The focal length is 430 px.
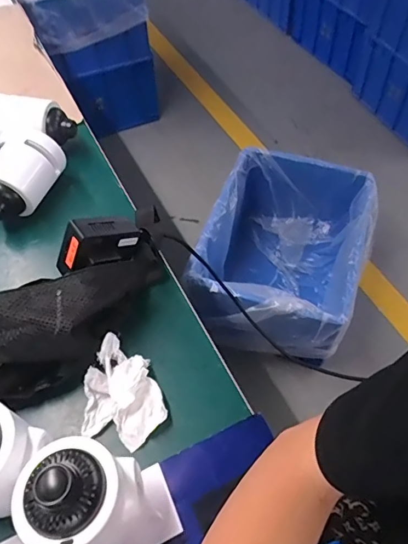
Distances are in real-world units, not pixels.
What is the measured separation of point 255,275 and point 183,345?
0.952 m

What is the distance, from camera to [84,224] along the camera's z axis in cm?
46.4

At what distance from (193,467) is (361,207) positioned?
1.054 metres

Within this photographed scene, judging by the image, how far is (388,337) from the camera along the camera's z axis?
1272 millimetres

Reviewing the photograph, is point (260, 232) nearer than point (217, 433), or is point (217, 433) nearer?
point (217, 433)

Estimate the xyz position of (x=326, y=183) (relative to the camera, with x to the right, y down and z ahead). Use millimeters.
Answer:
(388, -279, 1328)

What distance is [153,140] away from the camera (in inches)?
70.07

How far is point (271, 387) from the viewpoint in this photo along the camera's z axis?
4.082ft

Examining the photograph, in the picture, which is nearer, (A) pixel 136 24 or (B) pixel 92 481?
(B) pixel 92 481

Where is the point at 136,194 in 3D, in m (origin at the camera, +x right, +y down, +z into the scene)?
(-0.259, -0.298, 1.649)

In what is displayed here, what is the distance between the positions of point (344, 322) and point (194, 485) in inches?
28.00

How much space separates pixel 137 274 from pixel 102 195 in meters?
0.169

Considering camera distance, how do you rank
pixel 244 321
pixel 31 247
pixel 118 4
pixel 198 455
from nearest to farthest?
1. pixel 198 455
2. pixel 31 247
3. pixel 244 321
4. pixel 118 4

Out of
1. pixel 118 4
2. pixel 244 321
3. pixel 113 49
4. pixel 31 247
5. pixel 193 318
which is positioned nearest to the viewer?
pixel 193 318

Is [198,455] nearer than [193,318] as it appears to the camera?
Yes

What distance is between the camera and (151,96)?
1.671m

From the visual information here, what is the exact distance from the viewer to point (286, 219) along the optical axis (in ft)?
5.021

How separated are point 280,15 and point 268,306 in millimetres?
1657

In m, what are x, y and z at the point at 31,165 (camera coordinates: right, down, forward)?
(-0.221, -0.138, 0.554)

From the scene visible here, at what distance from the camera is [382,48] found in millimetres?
1476

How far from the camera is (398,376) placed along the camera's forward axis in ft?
0.998

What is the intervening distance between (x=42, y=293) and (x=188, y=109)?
1.523 metres

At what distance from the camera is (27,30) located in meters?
0.820
